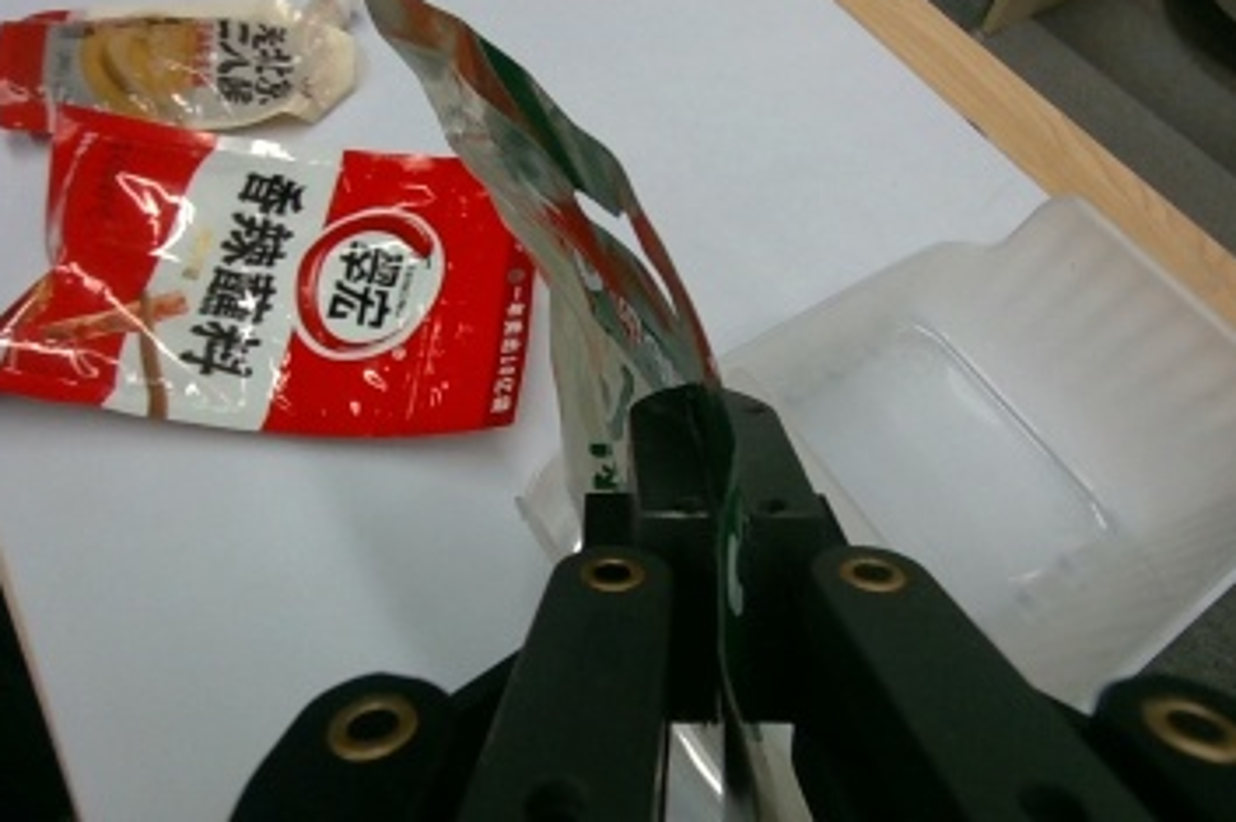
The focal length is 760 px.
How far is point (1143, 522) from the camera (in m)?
0.303
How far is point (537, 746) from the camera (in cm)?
5.0
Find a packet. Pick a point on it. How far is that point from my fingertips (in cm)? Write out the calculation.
Where the fingertips would meet: pixel (688, 446), depth: about 11.2 cm
Packet: pixel (281, 292), depth: about 32.6 cm
Forward = object depth - fingertip depth = 32.6 - 11.2 = 21.4 cm
Right of the fingertips: about -15.8 cm
Down from the fingertips: about -5.4 cm
Distance = sqrt(forward^2 + right^2 + down^2) = sqrt(21.4^2 + (-15.8)^2 + (-5.4)^2) = 27.1 cm
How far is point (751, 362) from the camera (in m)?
0.335
